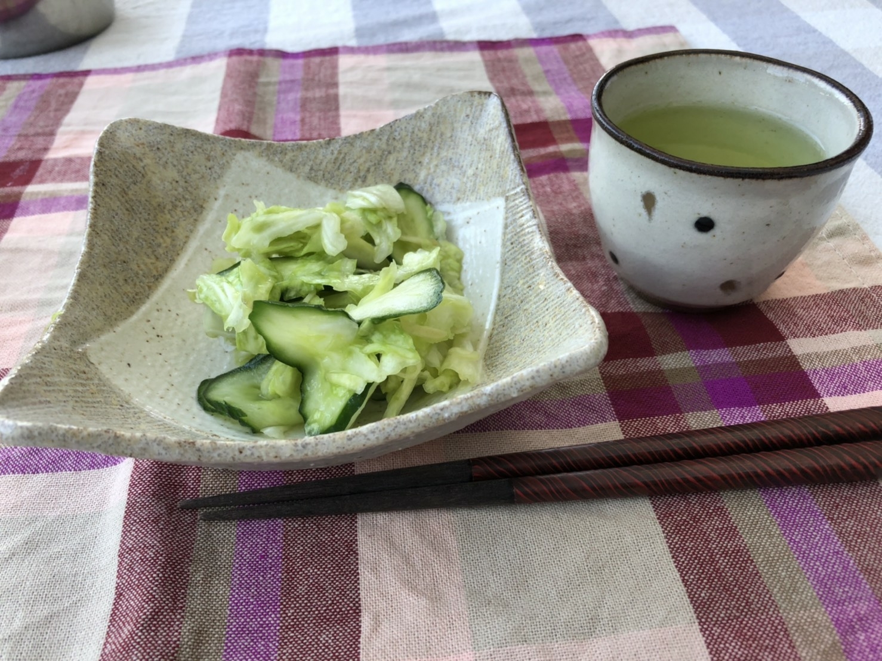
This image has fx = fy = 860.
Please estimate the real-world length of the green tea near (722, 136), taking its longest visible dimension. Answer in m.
Roughly 0.07 metres
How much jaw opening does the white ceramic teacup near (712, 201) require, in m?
Roughly 0.09 metres
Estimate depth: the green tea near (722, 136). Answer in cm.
Roughly 29 centimetres
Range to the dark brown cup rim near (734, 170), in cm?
Roughly 24 centimetres
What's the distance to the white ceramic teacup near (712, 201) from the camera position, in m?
Roughly 0.24 metres
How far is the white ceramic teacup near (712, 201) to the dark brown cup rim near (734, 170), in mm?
Roughly 11 millimetres
